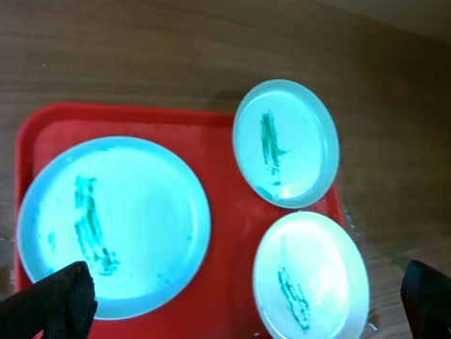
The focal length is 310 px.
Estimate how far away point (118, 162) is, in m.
0.345
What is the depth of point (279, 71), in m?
0.509
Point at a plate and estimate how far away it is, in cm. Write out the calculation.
Pixel: (115, 210)
Endpoints: (36, 178), (196, 271)
Span in pixels = √((196 - 36)² + (271 - 178)²) = 185 px
Actual span ≈ 18.8 cm
Distance from the camera = focal length × actual span / span in pixels = 310 × 18.8 / 185 = 31.5 cm
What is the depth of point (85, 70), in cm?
35.9
